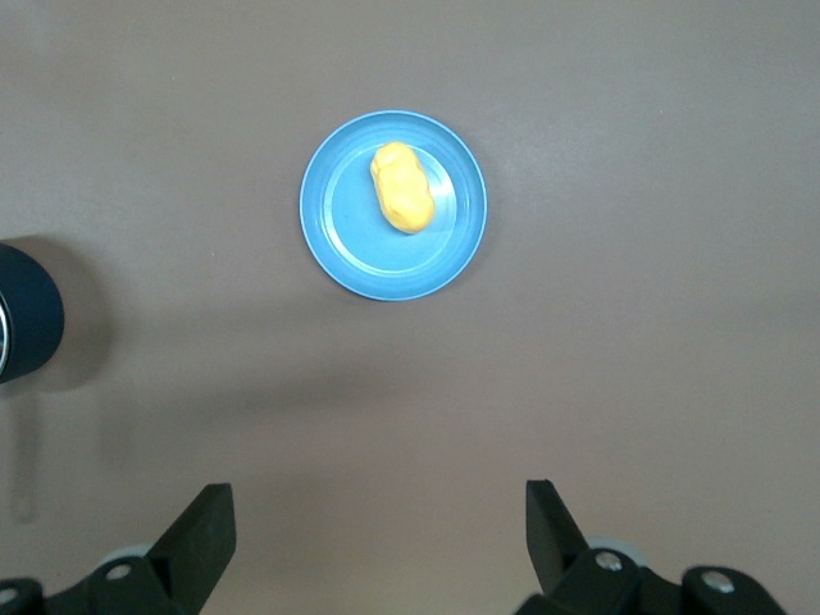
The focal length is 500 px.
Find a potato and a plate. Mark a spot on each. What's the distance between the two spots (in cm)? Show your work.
Potato: at (402, 188), depth ≈ 49.6 cm
Plate: at (347, 244), depth ≈ 54.4 cm
Gap across the image ≈ 7.8 cm
Depth gap = 54.4 - 49.6 = 4.8 cm
Total distance = sqrt(gap across the image^2 + depth gap^2) = sqrt(7.8^2 + 4.8^2) = 9.2 cm
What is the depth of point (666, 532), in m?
0.60
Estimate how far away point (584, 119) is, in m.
0.53
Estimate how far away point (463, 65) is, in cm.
52.0
